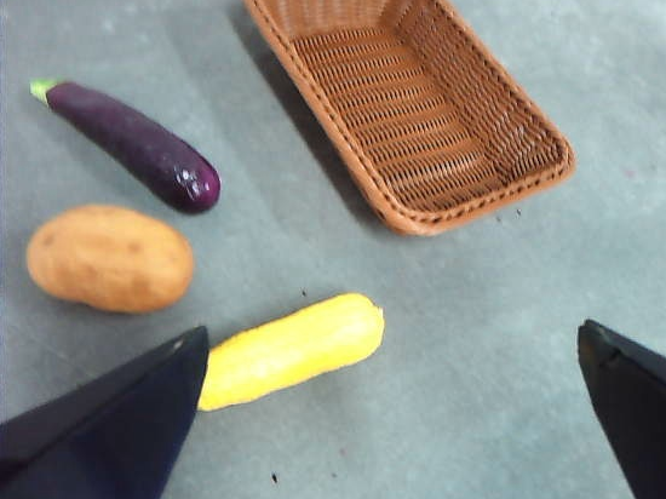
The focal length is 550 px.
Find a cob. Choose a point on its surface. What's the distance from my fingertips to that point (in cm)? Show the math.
Where the fingertips would meet: at (395, 341), depth ≈ 13.3 cm
Cob: at (291, 350), depth ≈ 33.4 cm
Forward = object depth - fingertip depth = 33.4 - 13.3 = 20.1 cm
Right of the fingertips ≈ -6.3 cm
Down from the fingertips ≈ 4.6 cm
Straight-line distance = √(forward² + right² + down²) = √(20.1² + (-6.3)² + 4.6²) = 21.6 cm
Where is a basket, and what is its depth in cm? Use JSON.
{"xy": [405, 90], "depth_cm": 54.3}
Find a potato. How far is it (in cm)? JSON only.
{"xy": [109, 257], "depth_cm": 31.7}
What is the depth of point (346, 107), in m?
0.51
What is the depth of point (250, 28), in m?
0.55
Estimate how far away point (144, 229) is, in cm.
33.4
